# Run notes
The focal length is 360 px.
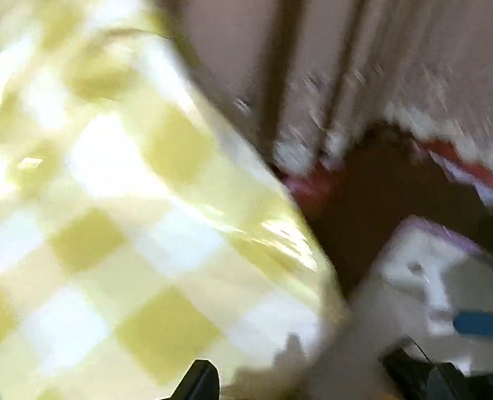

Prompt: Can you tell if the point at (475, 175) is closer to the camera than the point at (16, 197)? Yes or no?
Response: no

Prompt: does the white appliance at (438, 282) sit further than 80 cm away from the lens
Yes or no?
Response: no

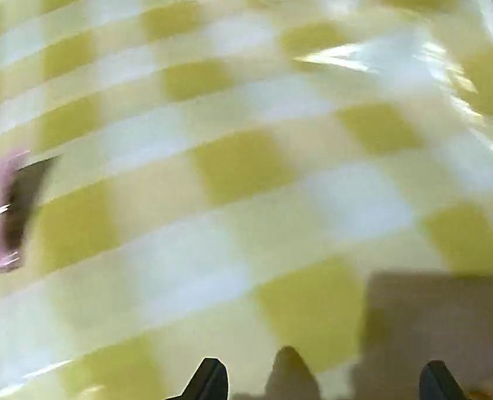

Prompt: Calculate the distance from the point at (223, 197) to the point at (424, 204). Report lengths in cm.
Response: 13.0

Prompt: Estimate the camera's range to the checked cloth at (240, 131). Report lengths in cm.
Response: 26.0

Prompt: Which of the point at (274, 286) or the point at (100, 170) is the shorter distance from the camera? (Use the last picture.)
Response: point at (274, 286)

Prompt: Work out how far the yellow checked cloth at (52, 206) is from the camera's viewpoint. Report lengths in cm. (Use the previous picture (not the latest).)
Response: 29.6

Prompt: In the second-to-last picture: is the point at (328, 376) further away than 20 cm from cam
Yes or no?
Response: yes

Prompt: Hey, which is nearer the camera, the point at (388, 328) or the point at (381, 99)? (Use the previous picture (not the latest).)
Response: point at (388, 328)

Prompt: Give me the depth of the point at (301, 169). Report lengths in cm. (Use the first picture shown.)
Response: 116.2

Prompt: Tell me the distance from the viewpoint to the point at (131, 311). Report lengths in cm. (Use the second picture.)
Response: 18.0

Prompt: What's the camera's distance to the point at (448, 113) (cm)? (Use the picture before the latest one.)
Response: 136.5

